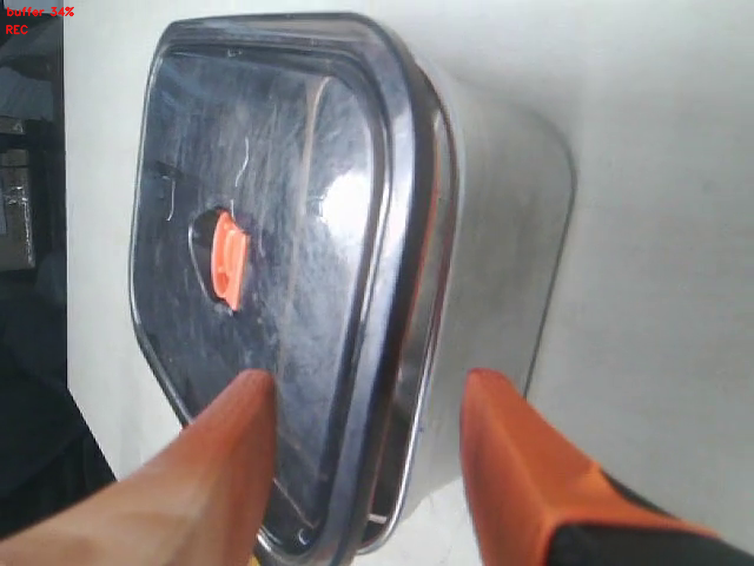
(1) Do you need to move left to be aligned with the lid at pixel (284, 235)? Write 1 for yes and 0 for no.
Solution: 1
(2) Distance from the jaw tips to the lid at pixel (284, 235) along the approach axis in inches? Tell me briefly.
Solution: 1.8 inches in the pointing direction.
